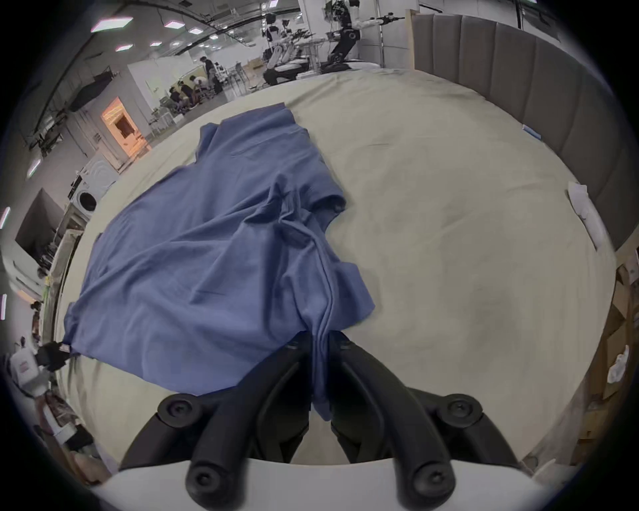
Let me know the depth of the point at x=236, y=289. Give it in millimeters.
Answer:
136 millimetres
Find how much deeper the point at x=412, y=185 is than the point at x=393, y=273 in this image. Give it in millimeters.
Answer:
37 millimetres
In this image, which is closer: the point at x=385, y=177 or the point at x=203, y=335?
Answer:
The point at x=203, y=335
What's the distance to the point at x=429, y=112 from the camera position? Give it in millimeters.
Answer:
249 millimetres
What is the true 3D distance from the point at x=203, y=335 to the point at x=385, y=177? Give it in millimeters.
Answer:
218 millimetres
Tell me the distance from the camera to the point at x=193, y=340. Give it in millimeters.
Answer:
121 millimetres
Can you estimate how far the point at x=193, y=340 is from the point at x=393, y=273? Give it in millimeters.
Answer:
163 millimetres
